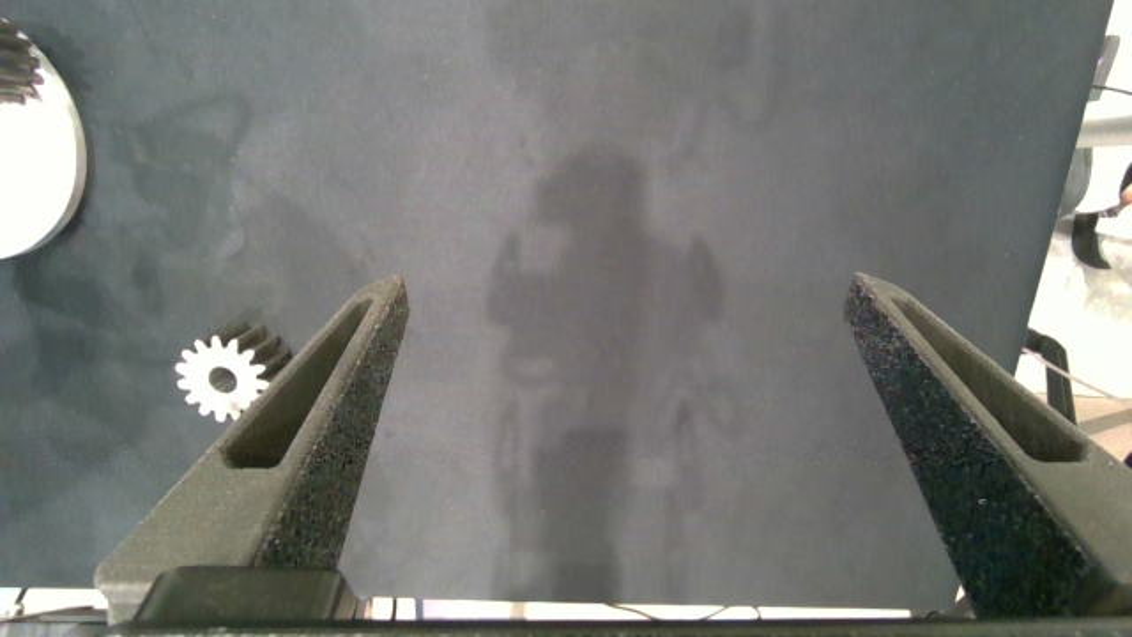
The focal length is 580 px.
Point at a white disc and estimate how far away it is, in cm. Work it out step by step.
Position in the image: (32, 160)
Edge pixels: (44, 55), (44, 245)
Size in pixels = 245 − 55 = 190 px
Real size ≈ 9.8 cm
Distance from the camera = focal length × real size / size in pixels = 580 × 9.8 / 190 = 29.9 cm
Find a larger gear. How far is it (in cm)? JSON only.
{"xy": [223, 376], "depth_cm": 32.4}
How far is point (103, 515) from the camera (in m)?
0.37
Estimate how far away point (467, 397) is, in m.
0.35
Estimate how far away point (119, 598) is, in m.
0.06
